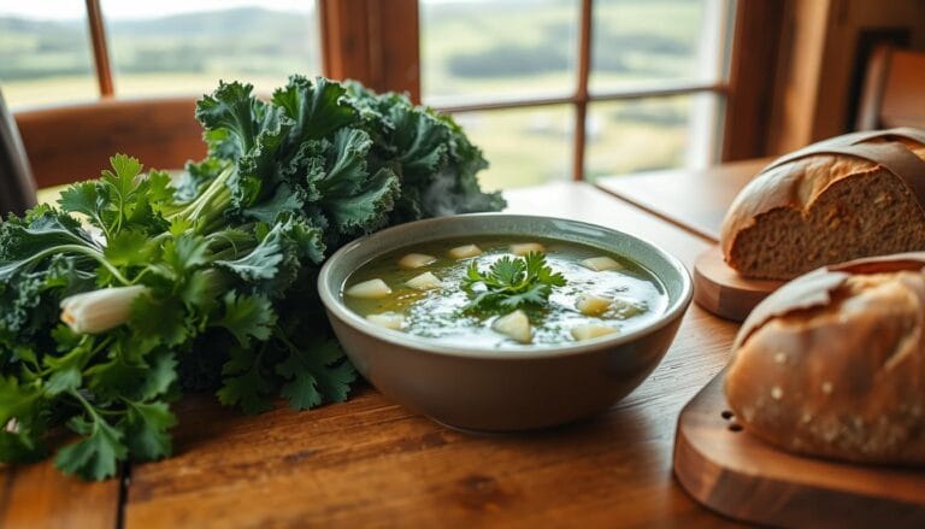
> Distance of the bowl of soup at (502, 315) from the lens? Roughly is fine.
roughly 71 cm
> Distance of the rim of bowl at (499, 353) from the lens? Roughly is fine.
roughly 64 cm
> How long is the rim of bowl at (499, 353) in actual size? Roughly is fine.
roughly 19 cm
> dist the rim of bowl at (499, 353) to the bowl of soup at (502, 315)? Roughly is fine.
roughly 7 cm
